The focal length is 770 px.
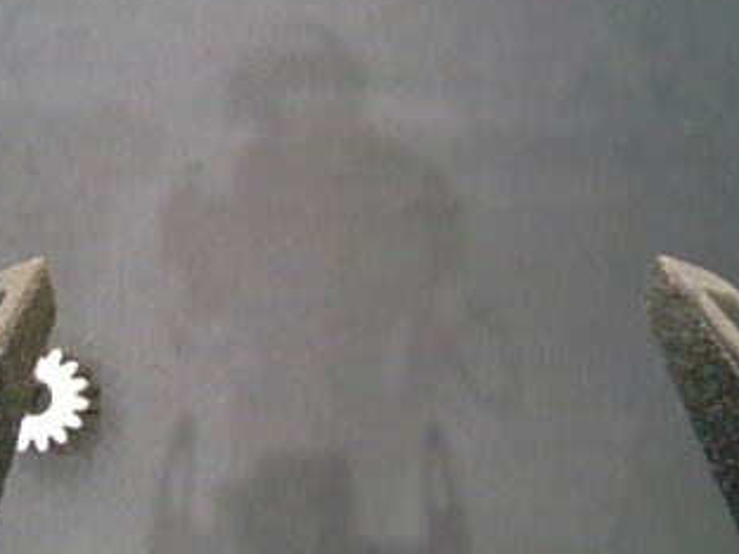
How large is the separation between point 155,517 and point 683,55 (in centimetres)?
32.4

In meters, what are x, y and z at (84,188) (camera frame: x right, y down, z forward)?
(-0.129, -0.040, 0.337)

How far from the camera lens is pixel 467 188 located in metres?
0.36

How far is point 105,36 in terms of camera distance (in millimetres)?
353

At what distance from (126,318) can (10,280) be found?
0.23m

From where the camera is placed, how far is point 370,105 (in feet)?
1.19

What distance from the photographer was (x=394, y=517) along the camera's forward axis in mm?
326

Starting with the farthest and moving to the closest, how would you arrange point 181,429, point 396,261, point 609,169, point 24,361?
point 609,169
point 396,261
point 181,429
point 24,361

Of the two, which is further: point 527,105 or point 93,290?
point 527,105

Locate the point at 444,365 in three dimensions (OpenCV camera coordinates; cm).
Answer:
(3.2, 3.9, 34.2)

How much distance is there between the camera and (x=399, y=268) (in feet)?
1.14

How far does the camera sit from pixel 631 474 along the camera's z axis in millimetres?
343

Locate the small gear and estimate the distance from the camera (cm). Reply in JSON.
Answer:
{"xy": [55, 403], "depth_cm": 29.2}

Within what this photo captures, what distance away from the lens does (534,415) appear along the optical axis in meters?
0.34

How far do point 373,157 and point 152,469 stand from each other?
0.17 m

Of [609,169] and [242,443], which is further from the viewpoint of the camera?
[609,169]

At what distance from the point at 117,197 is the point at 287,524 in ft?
0.53

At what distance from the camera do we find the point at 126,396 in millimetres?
320
